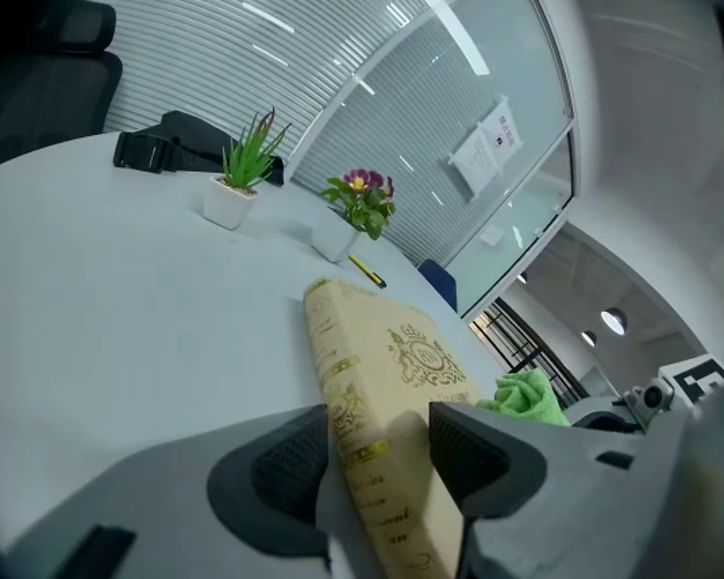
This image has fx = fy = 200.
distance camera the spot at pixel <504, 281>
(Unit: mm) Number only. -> 1795
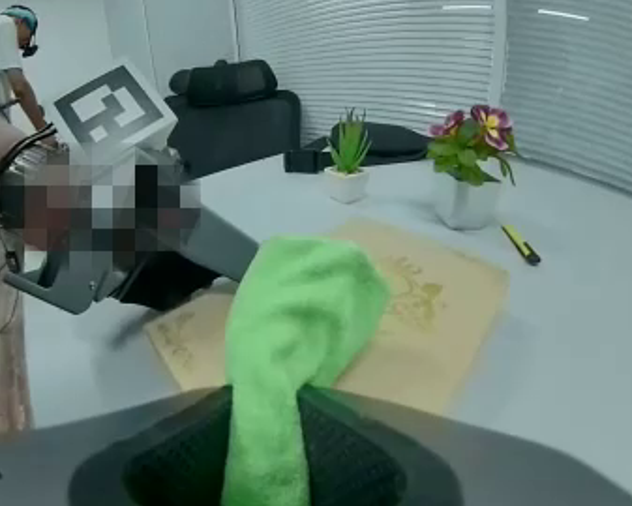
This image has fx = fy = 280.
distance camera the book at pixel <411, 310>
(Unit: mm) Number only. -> 171
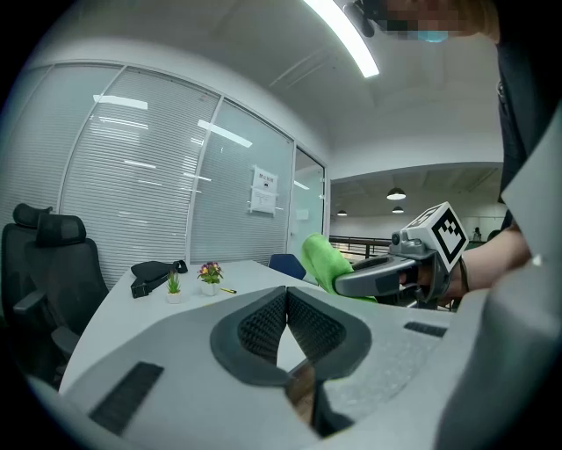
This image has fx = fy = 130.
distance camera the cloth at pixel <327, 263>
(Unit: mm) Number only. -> 159
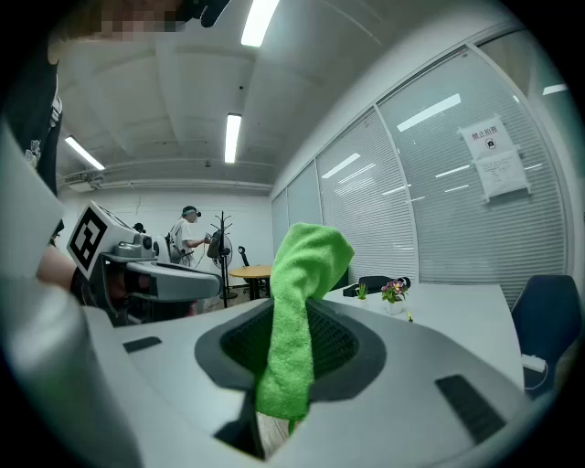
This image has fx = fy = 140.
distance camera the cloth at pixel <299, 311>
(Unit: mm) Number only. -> 92
